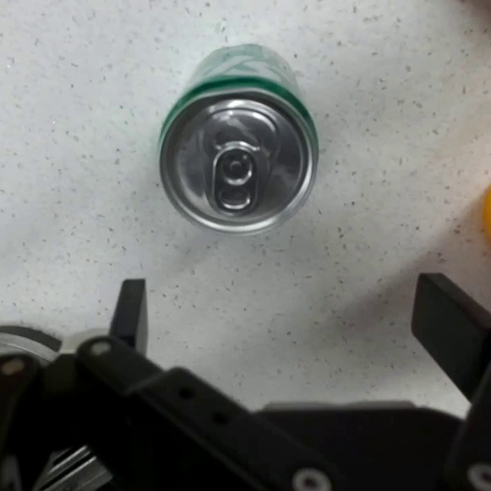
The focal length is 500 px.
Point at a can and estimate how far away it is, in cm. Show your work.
Pixel: (239, 142)
Opposite edges: (159, 139), (317, 139)
Size in pixels = 317 - 159 = 158 px
True size ≈ 5.1 cm
Distance = focal length · true size / size in pixels = 500 · 5.1 / 158 = 16.1 cm
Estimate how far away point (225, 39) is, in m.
0.245
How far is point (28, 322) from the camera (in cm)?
33.6
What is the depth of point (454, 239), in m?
0.274
